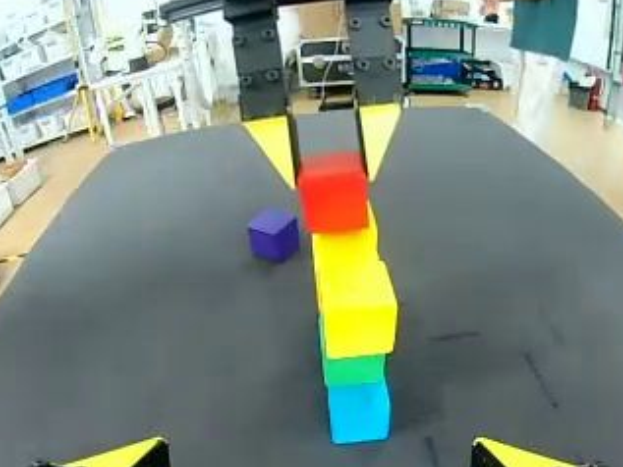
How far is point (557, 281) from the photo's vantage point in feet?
0.97

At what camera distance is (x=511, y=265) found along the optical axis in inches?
12.53

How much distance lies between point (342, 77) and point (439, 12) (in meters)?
1.51

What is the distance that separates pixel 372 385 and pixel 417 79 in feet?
13.43

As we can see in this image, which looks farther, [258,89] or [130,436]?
[130,436]

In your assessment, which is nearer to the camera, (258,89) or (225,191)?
(258,89)

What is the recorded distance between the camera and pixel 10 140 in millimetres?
3676

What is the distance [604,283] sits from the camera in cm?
28.9

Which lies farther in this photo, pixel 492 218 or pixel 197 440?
pixel 492 218

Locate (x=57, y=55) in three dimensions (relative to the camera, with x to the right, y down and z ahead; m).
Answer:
(-2.615, -1.958, 3.461)

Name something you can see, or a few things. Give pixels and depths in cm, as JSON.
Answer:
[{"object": "small red cube", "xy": [333, 195], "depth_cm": 19.1}]

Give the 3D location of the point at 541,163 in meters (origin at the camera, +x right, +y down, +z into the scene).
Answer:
(0.303, -0.104, 0.492)

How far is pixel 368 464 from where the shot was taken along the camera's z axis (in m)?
0.19

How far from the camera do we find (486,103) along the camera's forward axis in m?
3.57

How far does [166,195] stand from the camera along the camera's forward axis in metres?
0.48

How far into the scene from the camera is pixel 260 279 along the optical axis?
0.33 meters

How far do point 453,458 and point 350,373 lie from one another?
0.250ft

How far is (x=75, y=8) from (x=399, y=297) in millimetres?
4555
